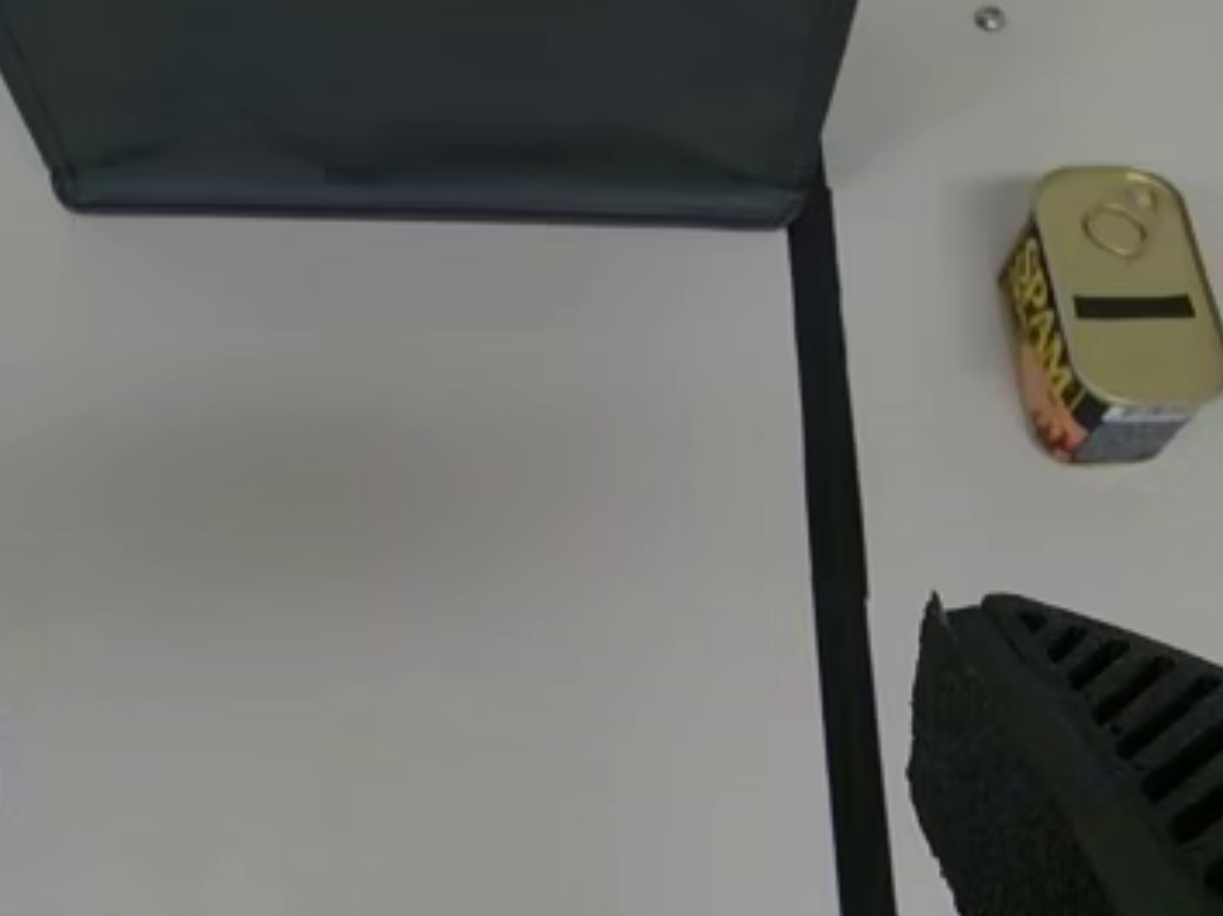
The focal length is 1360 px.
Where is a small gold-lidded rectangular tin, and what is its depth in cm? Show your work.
Position in the image: (1110, 302)
Edges: (1075, 170), (1147, 458)
Size in pixels = sqrt((1147 - 1075)^2 + (458 - 170)^2) = 297 px
Real size: about 10.7 cm
Depth = focal length * real size / size in pixels = 1360 * 10.7 / 297 = 49.0 cm
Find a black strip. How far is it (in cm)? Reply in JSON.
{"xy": [827, 395], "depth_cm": 50.0}
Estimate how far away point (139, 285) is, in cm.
51.4
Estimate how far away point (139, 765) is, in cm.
43.7
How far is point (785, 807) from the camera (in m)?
0.436
